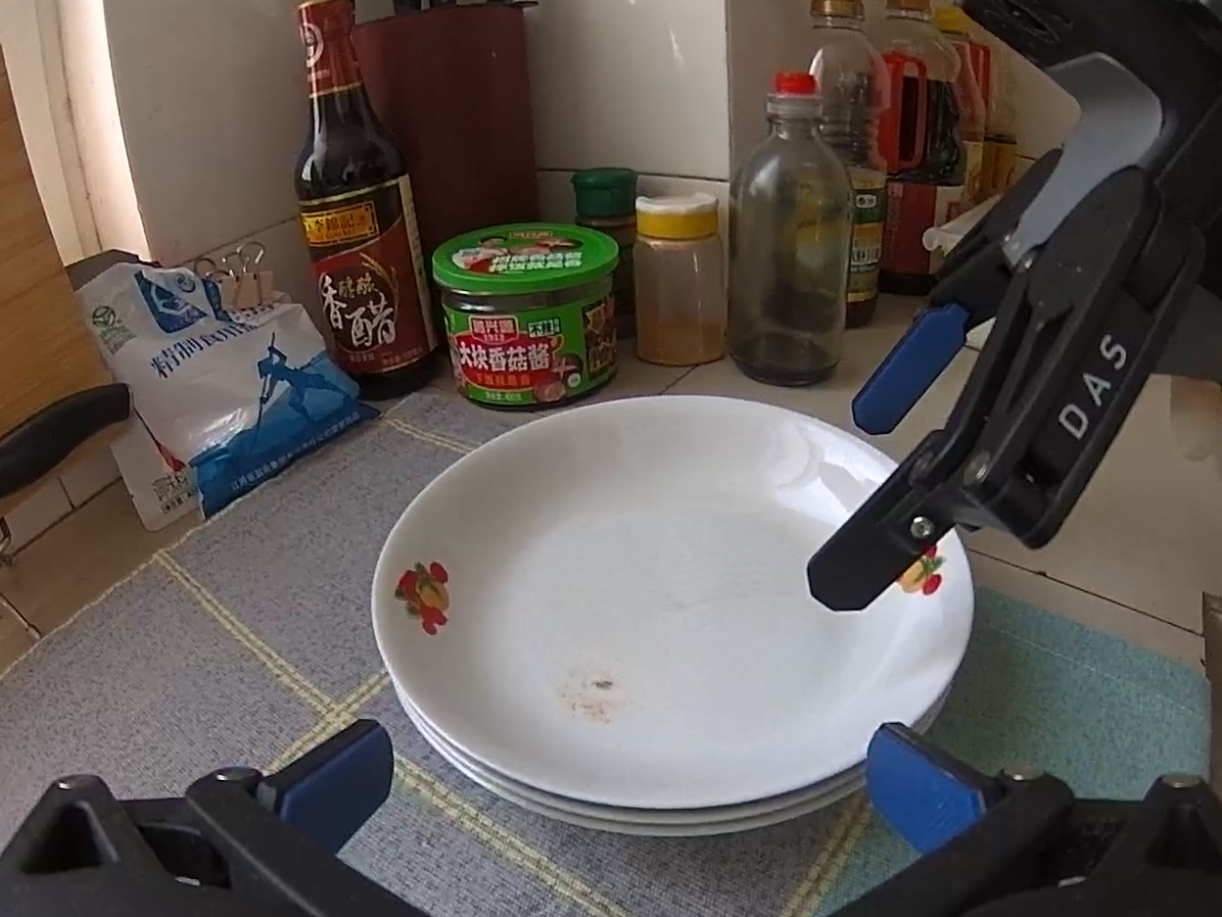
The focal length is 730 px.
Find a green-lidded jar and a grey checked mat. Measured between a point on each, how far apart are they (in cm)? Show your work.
Green-lidded jar: at (524, 319), depth ≈ 35.6 cm
Grey checked mat: at (152, 682), depth ≈ 24.3 cm
Difference across the image ≈ 21.8 cm
Depth difference = 35.6 - 24.3 = 11.3 cm
Total distance = √(difference across the image² + depth difference²) = √(21.8² + 11.3²) = 24.6 cm
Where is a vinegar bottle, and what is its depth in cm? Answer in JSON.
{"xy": [353, 218], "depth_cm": 34.6}
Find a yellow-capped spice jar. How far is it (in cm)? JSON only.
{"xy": [679, 276], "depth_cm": 39.6}
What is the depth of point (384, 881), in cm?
18.4
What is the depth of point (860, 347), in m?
0.441
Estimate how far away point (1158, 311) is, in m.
0.102
